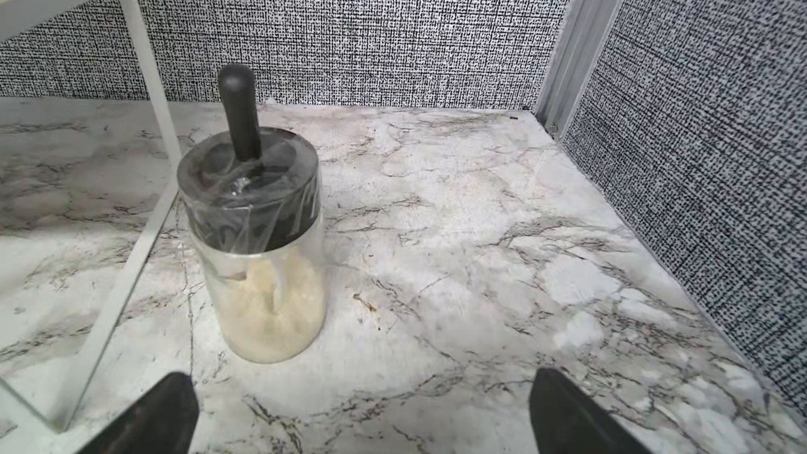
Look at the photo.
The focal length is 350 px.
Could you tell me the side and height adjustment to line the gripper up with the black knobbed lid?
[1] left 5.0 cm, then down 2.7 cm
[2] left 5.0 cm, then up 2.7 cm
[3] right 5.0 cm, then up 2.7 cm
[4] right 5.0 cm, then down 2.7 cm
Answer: 2
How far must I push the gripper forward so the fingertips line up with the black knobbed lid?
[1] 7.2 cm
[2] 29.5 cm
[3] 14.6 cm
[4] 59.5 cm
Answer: 1
